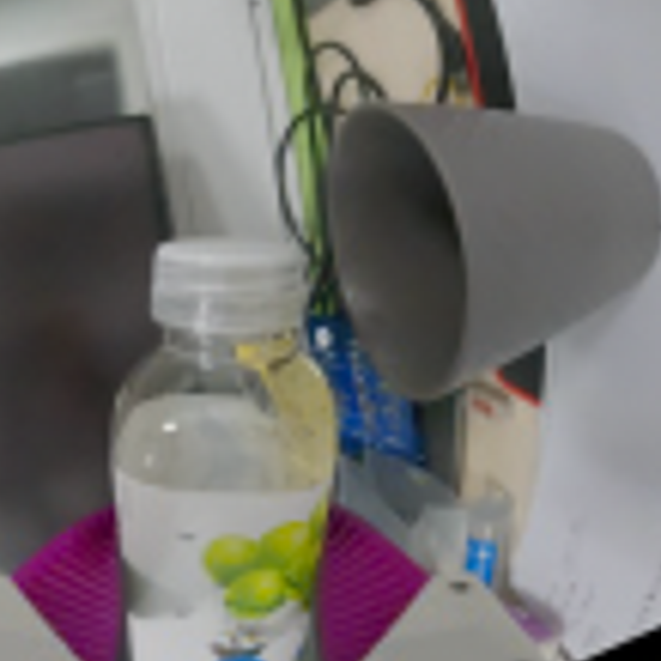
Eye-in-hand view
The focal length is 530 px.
Q1. Please tell me the depth of the surface at 603,172 as seen from the camera. Answer in a sentence.
A1. The z-distance from the camera to the surface at 603,172 is 14.1 cm.

Q2. Compare the depth of the surface at 445,506 and the grey cup at 494,227. Which is farther? Answer in a sentence.
A2. Comparing how far the surface at 445,506 and the grey cup at 494,227 are from the camera, the farther is the surface at 445,506.

Q3. camera distance: the surface at 87,33 less than the surface at 136,476?
A3. No.

Q4. What's the as-the-crow-flies distance from the surface at 33,512 to the grey cup at 494,227? Answer in a sentence.
A4. The direct distance between the surface at 33,512 and the grey cup at 494,227 works out to 34.0 cm.

Q5. how far is the surface at 87,33 from the surface at 603,172 in real life
Answer in a sentence.
A5. The surface at 87,33 lies at a distance from the surface at 603,172 of about 42.1 cm.

Q6. What's the 3D distance the surface at 542,112 to the surface at 445,506? Answer in a sentence.
A6. Taking depth into account, the surface at 542,112 and the surface at 445,506 are 23.0 cm apart.

Q7. What's the z-distance of the surface at 627,518 from the camera? Answer in a sentence.
A7. Relative to the camera, the surface at 627,518 sits at a depth of 19.3 cm.

